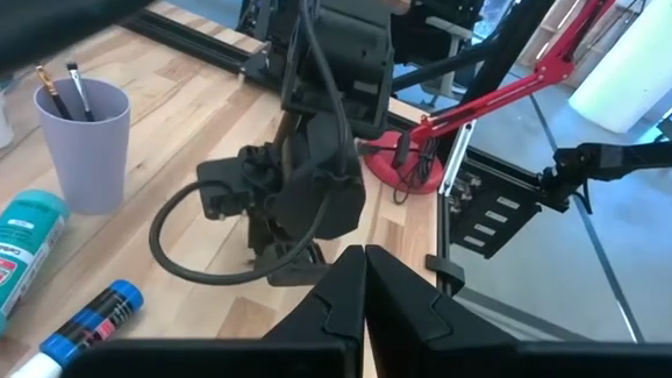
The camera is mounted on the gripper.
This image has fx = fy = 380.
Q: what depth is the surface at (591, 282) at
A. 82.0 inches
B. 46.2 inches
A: A. 82.0 inches
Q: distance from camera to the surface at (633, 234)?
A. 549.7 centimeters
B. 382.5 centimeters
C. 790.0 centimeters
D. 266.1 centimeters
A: D. 266.1 centimeters
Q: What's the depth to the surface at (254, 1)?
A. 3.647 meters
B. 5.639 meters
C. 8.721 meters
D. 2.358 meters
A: D. 2.358 meters
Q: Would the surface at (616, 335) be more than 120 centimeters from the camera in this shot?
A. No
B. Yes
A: B. Yes
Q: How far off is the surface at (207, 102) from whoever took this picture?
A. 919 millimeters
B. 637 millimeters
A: B. 637 millimeters
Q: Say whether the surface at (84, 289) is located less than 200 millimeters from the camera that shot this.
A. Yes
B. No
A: B. No
